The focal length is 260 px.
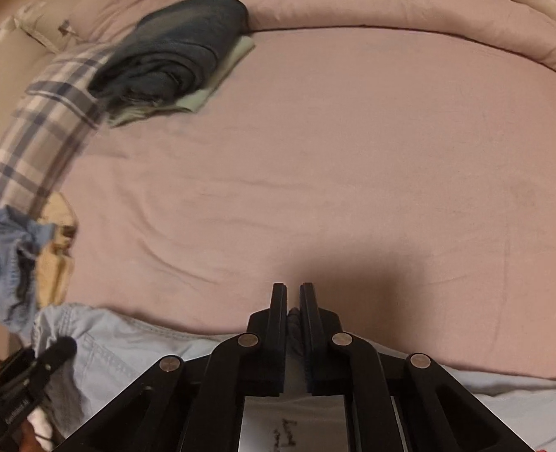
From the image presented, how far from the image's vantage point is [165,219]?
230mm

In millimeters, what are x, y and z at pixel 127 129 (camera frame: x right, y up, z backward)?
(-255, 160, -352)

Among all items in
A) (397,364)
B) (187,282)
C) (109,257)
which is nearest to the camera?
(397,364)

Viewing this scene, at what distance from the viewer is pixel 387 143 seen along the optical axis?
0.642ft

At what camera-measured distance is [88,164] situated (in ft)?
1.15

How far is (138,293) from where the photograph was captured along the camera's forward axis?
0.20 m

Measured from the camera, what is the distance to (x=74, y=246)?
0.885ft

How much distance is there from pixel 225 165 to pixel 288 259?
116 mm

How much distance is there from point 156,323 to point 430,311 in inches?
8.11

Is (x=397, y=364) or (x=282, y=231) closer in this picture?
(x=397, y=364)

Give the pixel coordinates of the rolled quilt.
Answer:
(416, 8)

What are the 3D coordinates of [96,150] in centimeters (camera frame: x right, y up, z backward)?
(-33.2, 13.6, -36.4)

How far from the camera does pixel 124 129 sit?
0.35 m

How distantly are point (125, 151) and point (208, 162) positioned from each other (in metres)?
0.18

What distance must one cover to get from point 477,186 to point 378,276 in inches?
4.43

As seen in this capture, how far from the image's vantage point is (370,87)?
23.3 centimetres

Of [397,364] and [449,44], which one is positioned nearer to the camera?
[397,364]

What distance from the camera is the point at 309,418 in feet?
0.37
